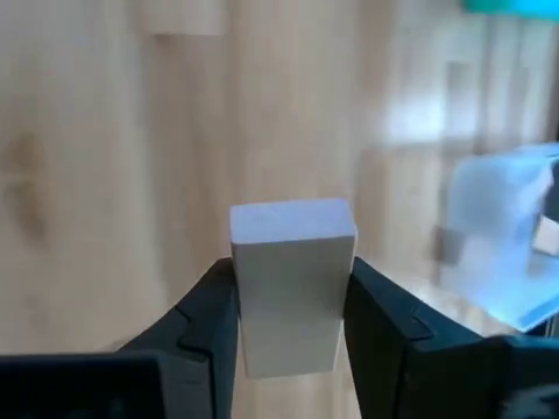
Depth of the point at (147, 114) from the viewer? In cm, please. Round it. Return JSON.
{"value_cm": 17}
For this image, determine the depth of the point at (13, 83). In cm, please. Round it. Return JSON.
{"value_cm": 14}
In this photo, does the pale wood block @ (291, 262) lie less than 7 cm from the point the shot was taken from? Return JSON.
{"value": false}
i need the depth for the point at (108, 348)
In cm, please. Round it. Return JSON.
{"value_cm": 18}
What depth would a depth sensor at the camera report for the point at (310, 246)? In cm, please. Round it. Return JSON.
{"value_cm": 9}
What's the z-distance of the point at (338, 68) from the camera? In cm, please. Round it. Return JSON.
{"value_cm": 23}
